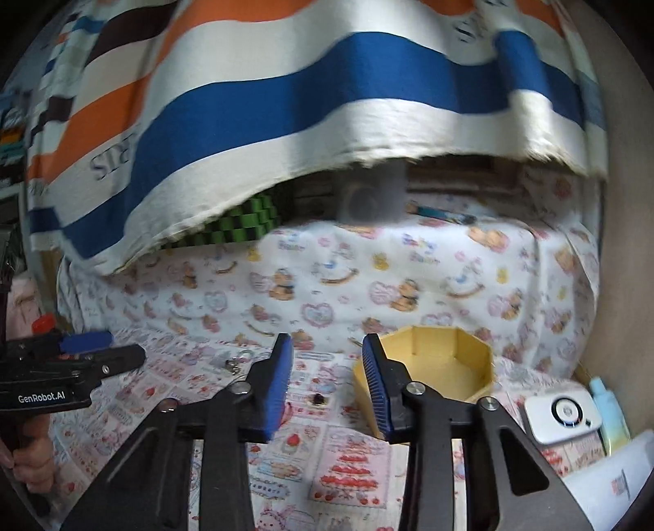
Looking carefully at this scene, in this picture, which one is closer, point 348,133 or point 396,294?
point 348,133

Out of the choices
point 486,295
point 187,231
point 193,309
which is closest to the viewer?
point 187,231

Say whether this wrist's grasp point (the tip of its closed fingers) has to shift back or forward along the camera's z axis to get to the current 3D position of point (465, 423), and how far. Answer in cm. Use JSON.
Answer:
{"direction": "back", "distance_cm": 7.0}

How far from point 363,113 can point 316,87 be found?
6.5 centimetres

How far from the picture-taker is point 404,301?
0.25 meters

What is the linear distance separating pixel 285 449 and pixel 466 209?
0.34 meters

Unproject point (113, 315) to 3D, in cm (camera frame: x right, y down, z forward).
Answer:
(-42.9, 8.1, 36.4)

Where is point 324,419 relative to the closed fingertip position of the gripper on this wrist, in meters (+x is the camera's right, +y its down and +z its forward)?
(-0.003, 0.090, 0.066)

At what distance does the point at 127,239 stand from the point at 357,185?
0.26 m

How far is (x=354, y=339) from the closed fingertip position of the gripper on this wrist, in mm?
157

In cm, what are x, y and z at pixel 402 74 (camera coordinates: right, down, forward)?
(5.9, -15.7, 14.2)

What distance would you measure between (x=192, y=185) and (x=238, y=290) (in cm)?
14.8

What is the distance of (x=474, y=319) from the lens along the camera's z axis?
0.24m

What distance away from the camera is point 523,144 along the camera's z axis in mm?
129

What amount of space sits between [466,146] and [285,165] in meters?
0.19

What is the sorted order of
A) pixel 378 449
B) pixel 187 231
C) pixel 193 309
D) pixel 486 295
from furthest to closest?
pixel 193 309, pixel 486 295, pixel 187 231, pixel 378 449

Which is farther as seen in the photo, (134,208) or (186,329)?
(186,329)

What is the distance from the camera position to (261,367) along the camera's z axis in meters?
0.09

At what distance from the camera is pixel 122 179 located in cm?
23.4

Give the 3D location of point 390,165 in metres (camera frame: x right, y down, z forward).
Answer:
(0.064, -0.111, 0.230)

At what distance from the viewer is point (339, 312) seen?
271mm

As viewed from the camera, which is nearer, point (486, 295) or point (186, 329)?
point (486, 295)

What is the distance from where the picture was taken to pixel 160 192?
170 mm

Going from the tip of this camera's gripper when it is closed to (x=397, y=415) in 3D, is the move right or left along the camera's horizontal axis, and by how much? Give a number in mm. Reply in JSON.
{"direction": "right", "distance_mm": 21}

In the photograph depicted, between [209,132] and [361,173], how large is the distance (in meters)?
0.15

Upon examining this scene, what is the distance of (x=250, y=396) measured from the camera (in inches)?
2.86

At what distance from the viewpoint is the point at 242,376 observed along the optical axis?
10.02 inches
